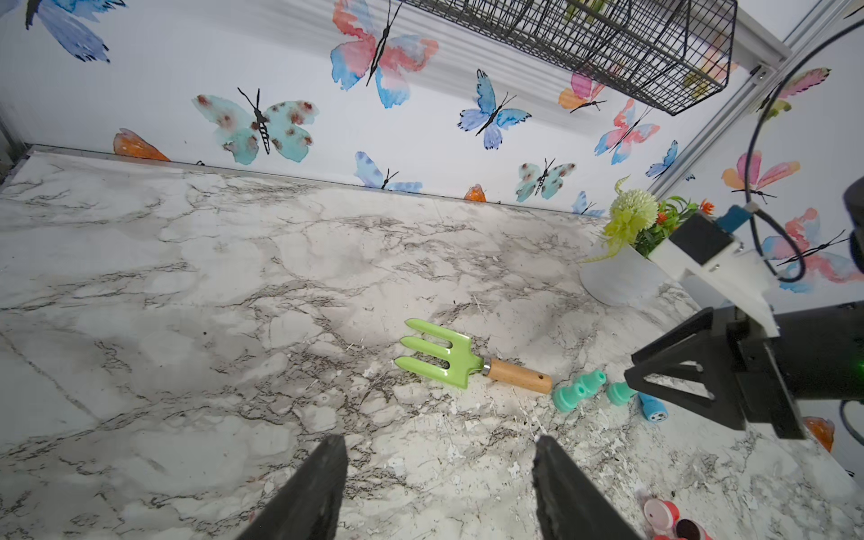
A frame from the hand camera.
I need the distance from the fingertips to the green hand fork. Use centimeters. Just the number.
28.0

